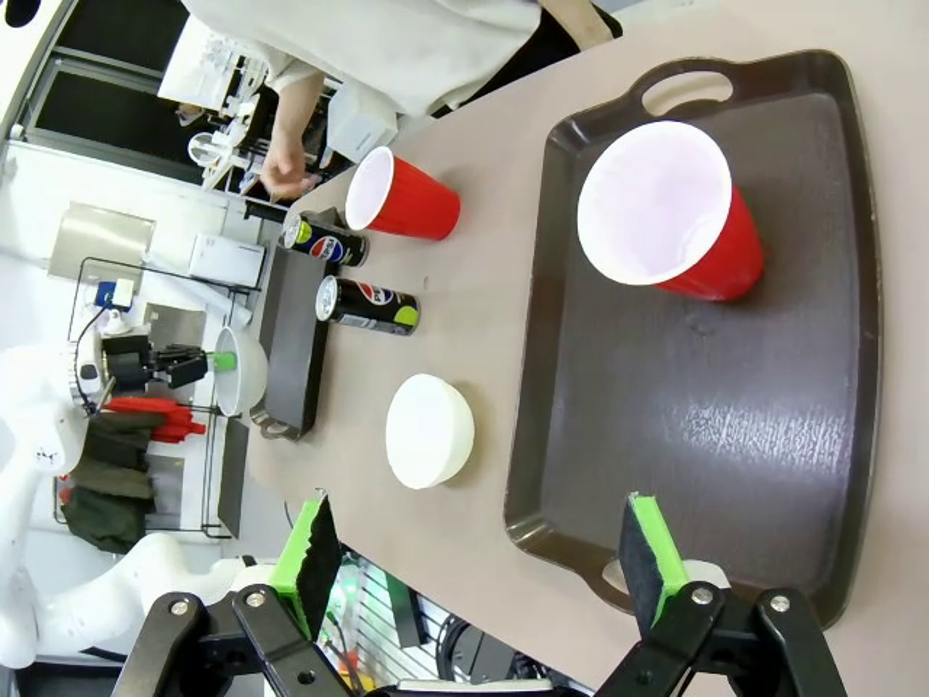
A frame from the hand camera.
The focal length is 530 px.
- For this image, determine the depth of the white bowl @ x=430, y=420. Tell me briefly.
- I'd say 0.511 meters.
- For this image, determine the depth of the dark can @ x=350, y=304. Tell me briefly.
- I'd say 0.565 meters.
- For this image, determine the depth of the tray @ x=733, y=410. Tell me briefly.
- I'd say 0.324 meters.
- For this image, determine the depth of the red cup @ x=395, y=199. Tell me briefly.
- I'd say 0.532 meters.
